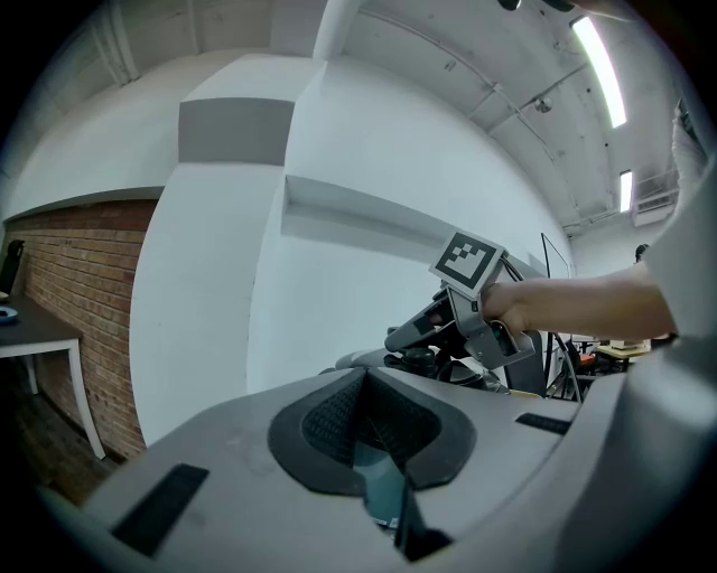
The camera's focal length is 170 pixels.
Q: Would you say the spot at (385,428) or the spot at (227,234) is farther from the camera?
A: The spot at (227,234), it's more distant.
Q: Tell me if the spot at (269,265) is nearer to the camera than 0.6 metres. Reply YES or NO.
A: YES
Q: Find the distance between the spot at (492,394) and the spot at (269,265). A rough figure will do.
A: 0.56 metres or so.
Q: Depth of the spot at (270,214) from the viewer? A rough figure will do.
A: 0.41 metres from the camera.
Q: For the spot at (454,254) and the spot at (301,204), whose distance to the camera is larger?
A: I think the spot at (301,204).
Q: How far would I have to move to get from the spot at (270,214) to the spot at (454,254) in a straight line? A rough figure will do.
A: Around 0.45 metres, point to point.
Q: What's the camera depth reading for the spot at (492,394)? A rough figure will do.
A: Looks like 0.06 metres.
